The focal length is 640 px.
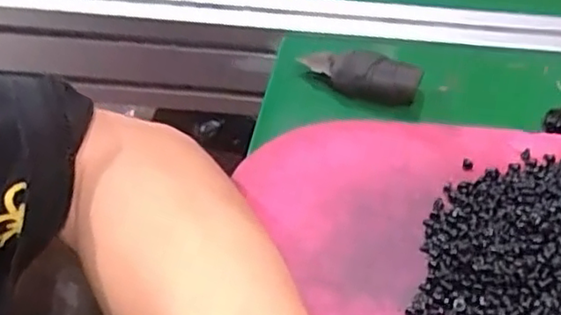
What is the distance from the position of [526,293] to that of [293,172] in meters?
0.127

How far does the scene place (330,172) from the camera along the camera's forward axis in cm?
32.2

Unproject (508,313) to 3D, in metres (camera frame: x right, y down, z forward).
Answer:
(0.091, 0.063, 0.249)

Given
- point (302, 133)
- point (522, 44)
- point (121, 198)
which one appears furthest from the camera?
point (522, 44)

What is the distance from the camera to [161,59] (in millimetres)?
479

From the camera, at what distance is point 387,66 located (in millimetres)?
363

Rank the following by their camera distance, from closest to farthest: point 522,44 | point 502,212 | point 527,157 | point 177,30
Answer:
point 502,212
point 527,157
point 522,44
point 177,30

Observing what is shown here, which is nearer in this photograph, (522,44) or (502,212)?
(502,212)

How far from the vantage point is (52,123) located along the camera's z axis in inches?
10.64

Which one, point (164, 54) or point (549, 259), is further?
point (164, 54)

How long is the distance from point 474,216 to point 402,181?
0.042m

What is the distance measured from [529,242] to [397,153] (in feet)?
0.284

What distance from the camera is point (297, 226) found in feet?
0.990

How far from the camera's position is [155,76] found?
0.491 meters

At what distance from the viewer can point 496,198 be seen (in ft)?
0.958

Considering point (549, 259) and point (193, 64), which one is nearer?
point (549, 259)

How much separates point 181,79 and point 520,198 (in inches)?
11.09

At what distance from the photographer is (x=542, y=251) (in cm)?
26.4

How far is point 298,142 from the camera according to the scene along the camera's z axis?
1.122 ft

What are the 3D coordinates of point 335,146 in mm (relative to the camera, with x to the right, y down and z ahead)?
(29, -6, 335)

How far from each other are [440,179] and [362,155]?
0.042 meters

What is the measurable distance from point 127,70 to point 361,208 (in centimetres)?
25.6

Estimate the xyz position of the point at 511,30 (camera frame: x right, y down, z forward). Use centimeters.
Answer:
(15.4, -8.5, 41.4)
